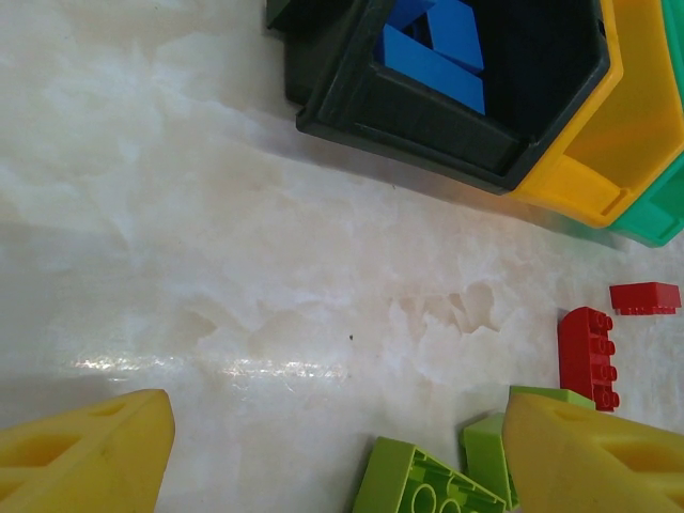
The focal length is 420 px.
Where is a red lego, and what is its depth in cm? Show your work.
Location: (585, 347)
Opposite edges: (559, 362), (609, 358)
Apparent span = √((609 − 559)² + (362 − 358)²) = 50 px
Real span ≈ 3.2 cm
Depth = focal length × real span / apparent span = 420 × 3.2 / 50 = 26.9 cm
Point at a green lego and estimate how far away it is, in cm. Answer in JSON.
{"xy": [404, 480], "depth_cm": 14.1}
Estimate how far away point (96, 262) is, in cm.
11.6
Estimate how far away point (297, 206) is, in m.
0.16
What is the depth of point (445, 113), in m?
0.16
